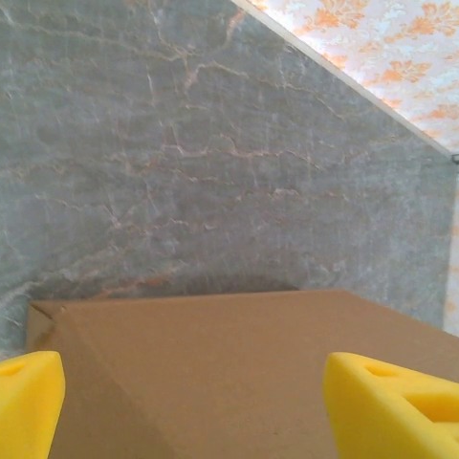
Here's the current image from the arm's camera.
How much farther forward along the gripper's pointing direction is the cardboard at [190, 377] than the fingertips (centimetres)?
Roughly 4.7 cm ahead of the tips.

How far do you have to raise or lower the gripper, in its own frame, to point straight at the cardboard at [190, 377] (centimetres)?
It's 5.3 cm down in the gripper's frame.

